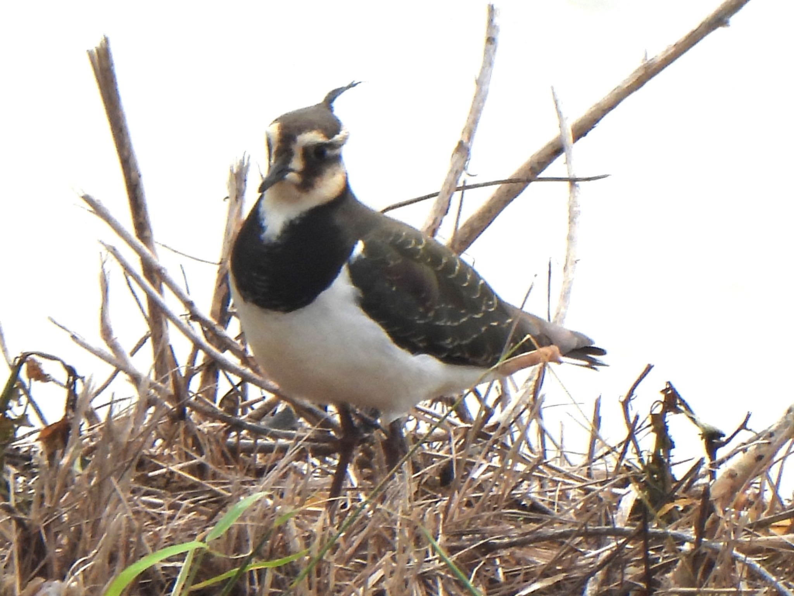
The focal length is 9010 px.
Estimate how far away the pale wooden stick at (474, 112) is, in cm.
569.5
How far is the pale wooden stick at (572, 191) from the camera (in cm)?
568.2
